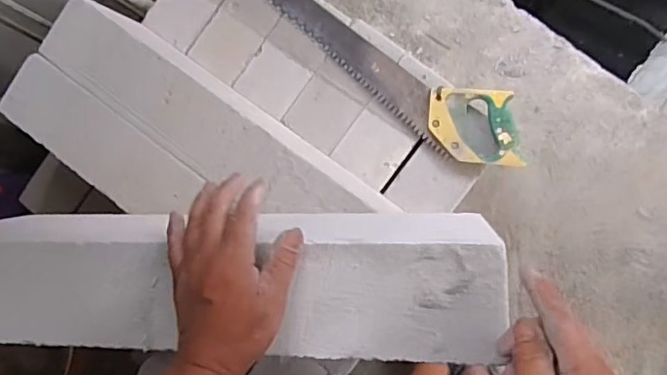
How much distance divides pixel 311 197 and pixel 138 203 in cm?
24.6

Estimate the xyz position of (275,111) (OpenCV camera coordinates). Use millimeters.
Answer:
(-96, -127, 877)

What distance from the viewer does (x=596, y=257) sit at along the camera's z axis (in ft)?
3.32

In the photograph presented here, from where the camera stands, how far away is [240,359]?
415 millimetres

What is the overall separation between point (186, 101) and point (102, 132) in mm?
124

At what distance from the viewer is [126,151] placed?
2.318ft

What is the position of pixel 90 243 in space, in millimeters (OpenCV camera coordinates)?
(-228, 51, 503)

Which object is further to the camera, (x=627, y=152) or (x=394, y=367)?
(x=394, y=367)

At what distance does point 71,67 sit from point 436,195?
56.3 centimetres

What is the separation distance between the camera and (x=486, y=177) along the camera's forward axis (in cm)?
104.7

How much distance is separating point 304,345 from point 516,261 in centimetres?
68.2

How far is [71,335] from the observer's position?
1.703 ft

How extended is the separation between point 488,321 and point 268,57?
1.897 feet

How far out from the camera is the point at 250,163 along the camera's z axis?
26.70 inches

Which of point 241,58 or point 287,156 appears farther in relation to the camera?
point 241,58

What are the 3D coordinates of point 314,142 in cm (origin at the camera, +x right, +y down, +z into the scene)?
(-3.2, -7.5, 87.4)

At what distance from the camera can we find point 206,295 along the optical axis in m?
0.43

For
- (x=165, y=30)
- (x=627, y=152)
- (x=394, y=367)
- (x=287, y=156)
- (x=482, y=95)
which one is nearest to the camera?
(x=287, y=156)

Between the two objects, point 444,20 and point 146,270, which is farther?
point 444,20

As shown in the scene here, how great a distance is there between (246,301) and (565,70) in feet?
2.68

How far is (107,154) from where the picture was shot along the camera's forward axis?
71.0 cm

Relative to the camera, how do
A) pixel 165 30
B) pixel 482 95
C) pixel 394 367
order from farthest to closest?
pixel 394 367 > pixel 165 30 > pixel 482 95

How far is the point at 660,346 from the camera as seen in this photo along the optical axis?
1.00m
